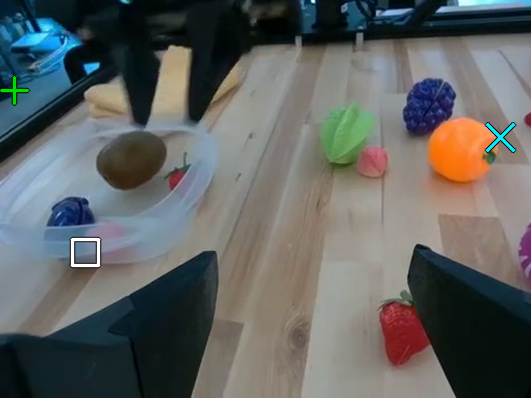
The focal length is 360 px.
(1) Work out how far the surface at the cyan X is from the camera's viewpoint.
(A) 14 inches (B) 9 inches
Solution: A
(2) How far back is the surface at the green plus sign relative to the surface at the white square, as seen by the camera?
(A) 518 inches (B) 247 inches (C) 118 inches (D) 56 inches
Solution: C
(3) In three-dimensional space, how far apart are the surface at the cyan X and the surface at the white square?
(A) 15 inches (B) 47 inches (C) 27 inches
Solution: A
